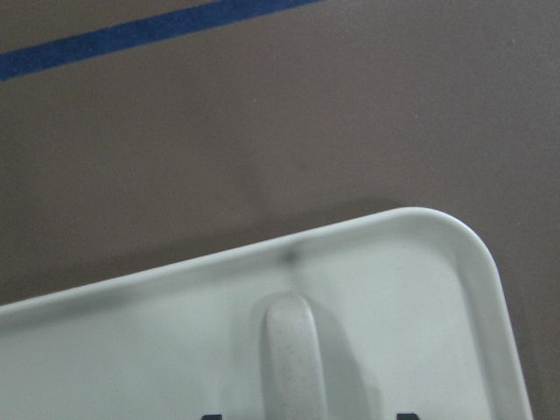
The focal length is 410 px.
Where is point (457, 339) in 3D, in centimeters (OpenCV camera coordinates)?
(7.3, 5.2, 16.7)

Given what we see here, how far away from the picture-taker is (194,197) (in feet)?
0.531

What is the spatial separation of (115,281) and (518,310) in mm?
166

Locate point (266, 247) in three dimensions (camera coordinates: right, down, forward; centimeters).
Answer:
(-0.5, 1.4, 16.0)

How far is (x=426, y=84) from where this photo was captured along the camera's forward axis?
17.1 centimetres

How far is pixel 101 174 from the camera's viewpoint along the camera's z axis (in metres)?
0.159

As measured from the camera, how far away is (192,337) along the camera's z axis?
15.9 cm

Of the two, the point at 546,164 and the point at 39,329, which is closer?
the point at 39,329

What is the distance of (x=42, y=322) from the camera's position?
0.154m

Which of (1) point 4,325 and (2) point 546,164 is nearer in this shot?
(1) point 4,325

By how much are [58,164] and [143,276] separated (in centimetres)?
5.4

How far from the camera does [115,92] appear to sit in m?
0.160

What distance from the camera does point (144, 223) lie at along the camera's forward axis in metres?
0.160

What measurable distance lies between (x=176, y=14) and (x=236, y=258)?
101mm

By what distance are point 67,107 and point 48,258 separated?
59 mm

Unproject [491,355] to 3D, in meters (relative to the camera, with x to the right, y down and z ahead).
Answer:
(0.088, 0.060, 0.169)

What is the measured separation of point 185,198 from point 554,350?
0.168 meters

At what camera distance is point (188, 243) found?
0.161 m

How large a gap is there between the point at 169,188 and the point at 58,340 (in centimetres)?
7.1

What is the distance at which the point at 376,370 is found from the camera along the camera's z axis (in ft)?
0.539
